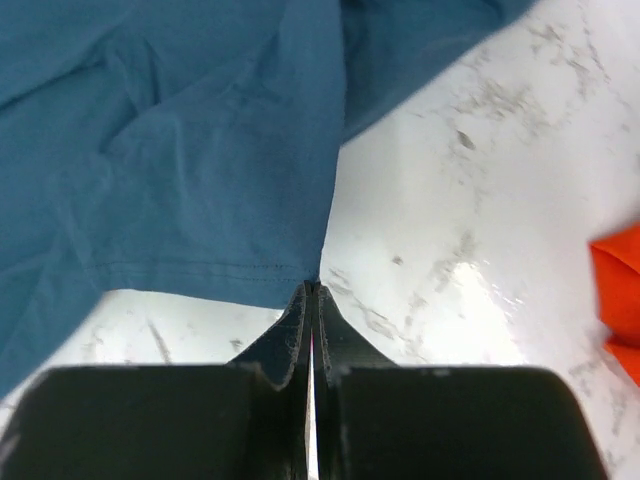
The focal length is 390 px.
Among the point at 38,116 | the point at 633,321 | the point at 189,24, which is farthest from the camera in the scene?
the point at 38,116

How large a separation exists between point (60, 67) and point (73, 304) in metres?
0.166

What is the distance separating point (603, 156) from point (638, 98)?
0.114ft

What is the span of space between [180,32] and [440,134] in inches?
7.18

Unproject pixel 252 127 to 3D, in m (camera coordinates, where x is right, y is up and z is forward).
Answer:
(-0.034, 0.059, 0.203)

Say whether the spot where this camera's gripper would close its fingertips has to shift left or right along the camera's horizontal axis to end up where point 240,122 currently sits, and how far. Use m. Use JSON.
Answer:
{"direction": "left", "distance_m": 0.039}

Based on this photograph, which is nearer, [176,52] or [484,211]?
[484,211]

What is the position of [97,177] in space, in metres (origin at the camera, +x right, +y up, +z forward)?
(-0.144, 0.041, 0.253)

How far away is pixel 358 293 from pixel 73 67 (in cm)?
24.9

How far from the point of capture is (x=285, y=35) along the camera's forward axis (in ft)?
0.695

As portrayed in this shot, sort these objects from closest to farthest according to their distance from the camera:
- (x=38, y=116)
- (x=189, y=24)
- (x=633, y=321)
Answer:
1. (x=633, y=321)
2. (x=189, y=24)
3. (x=38, y=116)

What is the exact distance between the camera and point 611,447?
213mm

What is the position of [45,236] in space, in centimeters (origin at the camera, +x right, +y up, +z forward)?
(-19.5, 0.3, 27.7)

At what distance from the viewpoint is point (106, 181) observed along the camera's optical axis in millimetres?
248

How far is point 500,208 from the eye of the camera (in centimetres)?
22.4

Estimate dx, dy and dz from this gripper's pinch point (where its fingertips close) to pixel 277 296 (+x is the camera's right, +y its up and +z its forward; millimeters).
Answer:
(-18, -7, 48)

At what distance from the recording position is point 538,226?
8.66 inches

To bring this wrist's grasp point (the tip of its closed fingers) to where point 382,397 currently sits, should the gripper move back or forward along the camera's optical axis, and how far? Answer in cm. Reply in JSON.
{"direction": "back", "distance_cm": 11.7}

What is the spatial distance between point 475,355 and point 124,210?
0.751 feet

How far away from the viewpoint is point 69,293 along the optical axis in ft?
0.893

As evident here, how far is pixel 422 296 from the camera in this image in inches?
9.19

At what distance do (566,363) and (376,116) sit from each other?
17.9 centimetres

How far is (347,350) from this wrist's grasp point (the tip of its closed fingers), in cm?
6.4

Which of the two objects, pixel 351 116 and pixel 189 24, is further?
pixel 189 24

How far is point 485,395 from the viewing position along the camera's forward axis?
3.2cm

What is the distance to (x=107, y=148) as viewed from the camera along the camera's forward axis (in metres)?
0.261

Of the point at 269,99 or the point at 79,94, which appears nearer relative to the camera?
the point at 269,99
